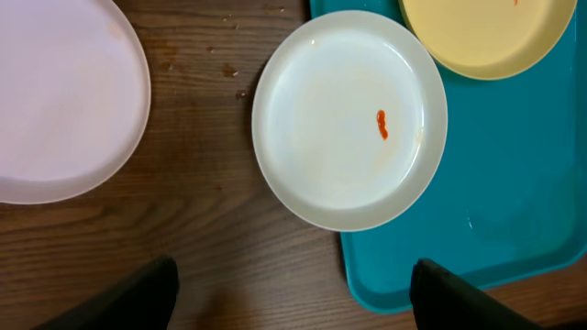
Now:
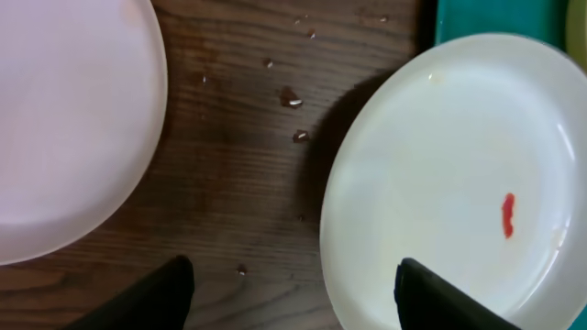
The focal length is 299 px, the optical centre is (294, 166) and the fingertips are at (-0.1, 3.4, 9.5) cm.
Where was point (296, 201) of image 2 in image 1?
[245, 138]
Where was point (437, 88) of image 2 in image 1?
[318, 49]
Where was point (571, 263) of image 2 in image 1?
[431, 150]
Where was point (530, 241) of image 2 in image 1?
[401, 139]
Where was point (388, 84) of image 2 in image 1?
[279, 51]
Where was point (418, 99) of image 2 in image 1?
[307, 58]
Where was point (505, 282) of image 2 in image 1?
[389, 169]
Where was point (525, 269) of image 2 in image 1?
[401, 158]
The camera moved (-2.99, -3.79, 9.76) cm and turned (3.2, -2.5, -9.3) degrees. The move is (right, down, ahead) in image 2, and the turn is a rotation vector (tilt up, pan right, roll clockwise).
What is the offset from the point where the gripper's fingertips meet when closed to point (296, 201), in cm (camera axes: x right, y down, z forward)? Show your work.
Same point in image 1: (245, 138)
Lens distortion: small
With the camera's turn undone = (245, 138) rotated by (-3.2, 2.5, 9.3) degrees = (262, 148)
Parallax in y = 148 − 201 = -53 px
Pixels from centre = 148 − 166 = -18 px
Depth = (focal length × move down − pixels from centre × move ahead) ÷ parallax = (299 × (-3.79) − (-18) × 9.76) ÷ (-53) = (-1133.21 − (-175.68)) ÷ (-53) = -957.53 ÷ (-53) = 18.1 cm
Right of the camera = (x − centre x) × depth ÷ focal length = (296 − 294) × 18.1 ÷ 299 = 0.1 cm
Down from the camera = (y − centre y) × depth ÷ focal length = (201 − 166) × 18.1 ÷ 299 = 2.1 cm
From the fingertips = (right, down, depth) − fingertips = (0.1, 2.1, 18.1) − (-0.1, 3.4, 9.5) = (0.2, -1.3, 8.6) cm
Would the fingertips close on that exact spot? no
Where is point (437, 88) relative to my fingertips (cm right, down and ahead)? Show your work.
Same point in image 1: (318, 49)
Lens distortion: small
With the camera's turn undone = (318, 49) rotated by (-3.2, 2.5, 9.3) degrees = (348, 74)
Parallax in x = 348 − 437 = -89 px
Pixels from centre = 348 − 294 = 54 px
Depth = (focal length × move right − pixels from centre × move ahead) ÷ parallax = (299 × (-2.99) − 54 × 9.76) ÷ (-89) = (-894.01 − 527.04) ÷ (-89) = -1421.05 ÷ (-89) = 16.0 cm
Right of the camera = (x − centre x) × depth ÷ focal length = (437 − 294) × 16.0 ÷ 299 = 7.7 cm
Down from the camera = (y − centre y) × depth ÷ focal length = (88 − 166) × 16.0 ÷ 299 = -4.2 cm
From the fingertips = (right, down, depth) − fingertips = (7.7, -4.2, 16.0) − (-0.1, 3.4, 9.5) = (7.8, -7.6, 6.5) cm
Would the fingertips close on that exact spot? no
